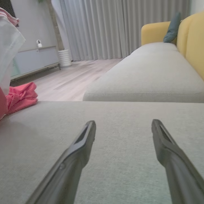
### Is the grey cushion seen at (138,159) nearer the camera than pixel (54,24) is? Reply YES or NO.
YES

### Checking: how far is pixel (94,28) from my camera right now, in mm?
3750 mm or so.

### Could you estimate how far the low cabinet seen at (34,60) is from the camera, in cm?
Depth: 265.0 cm.

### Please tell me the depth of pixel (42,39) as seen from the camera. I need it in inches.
Roughly 129.8 in.

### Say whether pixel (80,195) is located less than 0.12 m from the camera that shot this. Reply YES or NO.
NO

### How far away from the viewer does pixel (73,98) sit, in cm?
I'd estimate 156.8 cm.

